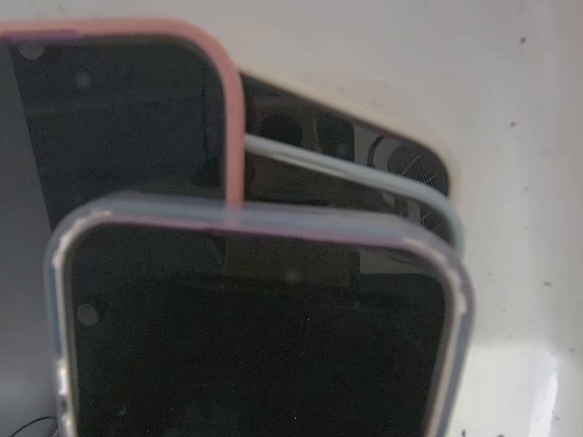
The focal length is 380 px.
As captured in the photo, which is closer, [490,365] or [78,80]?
[78,80]

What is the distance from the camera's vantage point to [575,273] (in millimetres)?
116

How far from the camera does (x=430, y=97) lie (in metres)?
0.10

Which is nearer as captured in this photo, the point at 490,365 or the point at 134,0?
the point at 134,0

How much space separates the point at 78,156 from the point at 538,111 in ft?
0.36

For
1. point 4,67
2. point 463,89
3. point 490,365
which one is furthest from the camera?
point 490,365

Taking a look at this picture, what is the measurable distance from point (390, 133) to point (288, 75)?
0.03 meters

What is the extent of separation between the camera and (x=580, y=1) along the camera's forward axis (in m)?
0.10

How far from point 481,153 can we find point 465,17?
30 millimetres

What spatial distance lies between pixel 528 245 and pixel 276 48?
0.08 meters

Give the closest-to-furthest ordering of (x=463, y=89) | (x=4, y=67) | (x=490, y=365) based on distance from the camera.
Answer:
(x=4, y=67), (x=463, y=89), (x=490, y=365)

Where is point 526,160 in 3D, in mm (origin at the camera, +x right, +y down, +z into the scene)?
(58, -13, 106)

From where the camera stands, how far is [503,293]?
0.378ft

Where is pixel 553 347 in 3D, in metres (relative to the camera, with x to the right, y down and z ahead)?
(0.073, 0.035, 0.120)

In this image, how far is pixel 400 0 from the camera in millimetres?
95

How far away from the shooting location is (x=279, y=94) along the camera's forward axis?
0.315 feet

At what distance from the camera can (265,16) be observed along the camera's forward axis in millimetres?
93

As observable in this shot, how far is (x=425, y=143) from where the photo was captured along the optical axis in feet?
0.34

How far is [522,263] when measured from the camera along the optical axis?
113 millimetres

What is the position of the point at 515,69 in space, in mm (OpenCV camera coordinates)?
(51, -33, 100)

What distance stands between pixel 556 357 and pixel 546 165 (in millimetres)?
53

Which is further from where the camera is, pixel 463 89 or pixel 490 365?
pixel 490 365

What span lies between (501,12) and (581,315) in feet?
0.26
